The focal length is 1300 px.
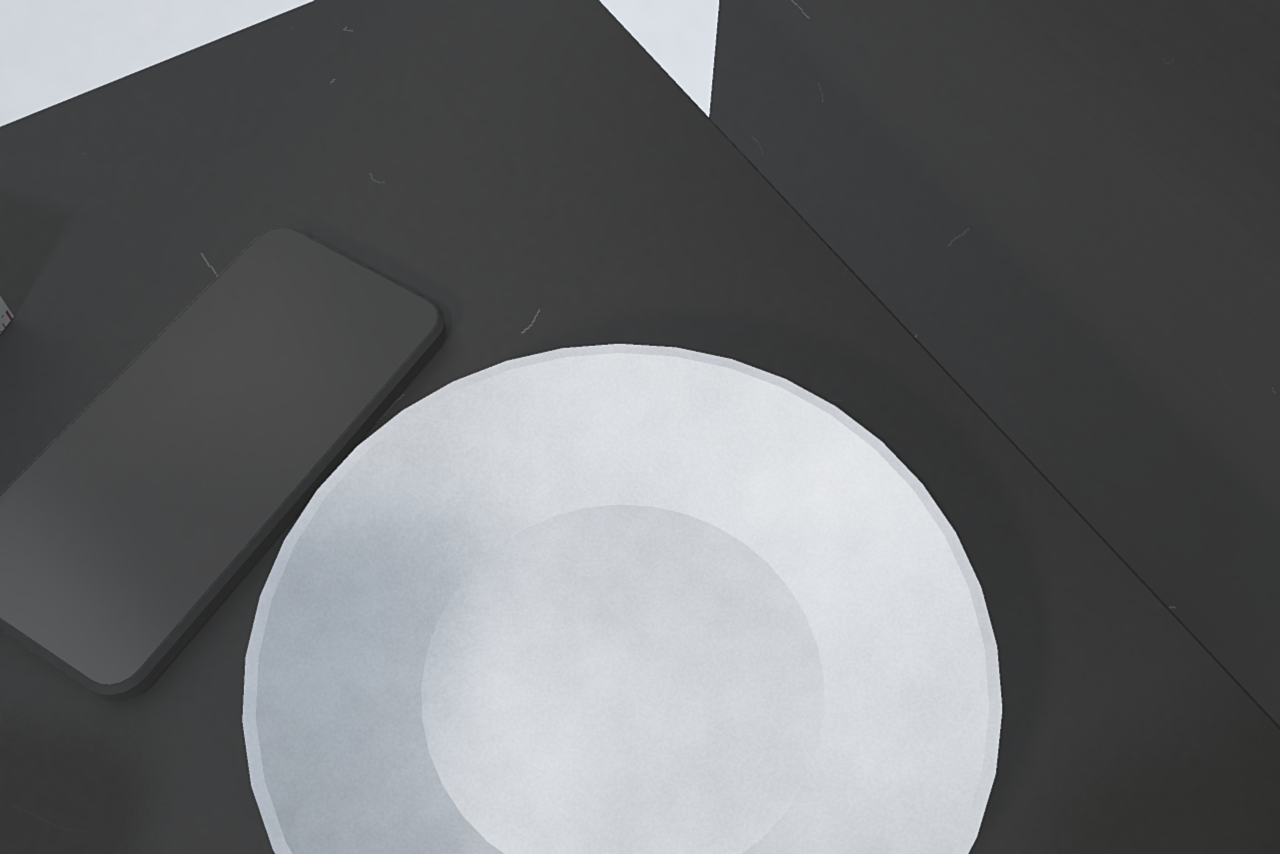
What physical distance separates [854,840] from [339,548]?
14.3cm

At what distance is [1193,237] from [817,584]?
0.187 metres

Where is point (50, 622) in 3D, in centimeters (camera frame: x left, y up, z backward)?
(14.8, -4.9, -32.6)

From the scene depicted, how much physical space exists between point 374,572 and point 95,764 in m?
0.080

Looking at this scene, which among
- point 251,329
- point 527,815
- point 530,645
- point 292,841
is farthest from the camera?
point 251,329

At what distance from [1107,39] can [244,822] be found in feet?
1.118

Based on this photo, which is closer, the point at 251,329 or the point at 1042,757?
the point at 1042,757

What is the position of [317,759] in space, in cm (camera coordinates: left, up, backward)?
(7.4, -7.7, -30.0)

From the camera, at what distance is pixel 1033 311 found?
512 millimetres

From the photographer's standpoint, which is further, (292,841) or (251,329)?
(251,329)

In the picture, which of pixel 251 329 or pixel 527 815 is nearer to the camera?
pixel 527 815

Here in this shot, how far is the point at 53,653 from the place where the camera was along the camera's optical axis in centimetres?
32.2

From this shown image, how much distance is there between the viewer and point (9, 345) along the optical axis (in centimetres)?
37.9

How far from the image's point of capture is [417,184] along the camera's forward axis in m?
0.414

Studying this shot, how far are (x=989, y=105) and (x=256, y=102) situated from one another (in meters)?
0.259

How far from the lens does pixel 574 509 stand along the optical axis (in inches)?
13.77

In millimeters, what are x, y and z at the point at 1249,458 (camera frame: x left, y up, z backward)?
(-210, -11, -447)

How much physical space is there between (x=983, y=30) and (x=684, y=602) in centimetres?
24.8

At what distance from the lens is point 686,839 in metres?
0.305

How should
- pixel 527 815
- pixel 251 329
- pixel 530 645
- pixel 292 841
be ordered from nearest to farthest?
pixel 292 841
pixel 527 815
pixel 530 645
pixel 251 329

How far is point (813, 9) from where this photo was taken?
542 mm

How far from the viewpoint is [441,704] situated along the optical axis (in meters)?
0.321

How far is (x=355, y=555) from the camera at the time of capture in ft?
1.075
